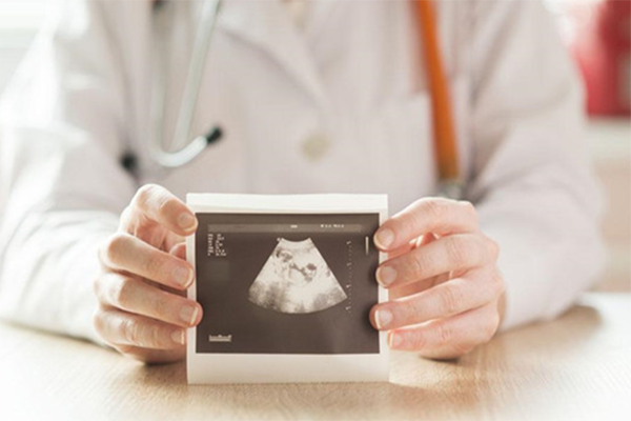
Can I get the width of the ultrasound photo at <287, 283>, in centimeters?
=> 9.3
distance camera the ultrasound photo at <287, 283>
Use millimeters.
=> 846
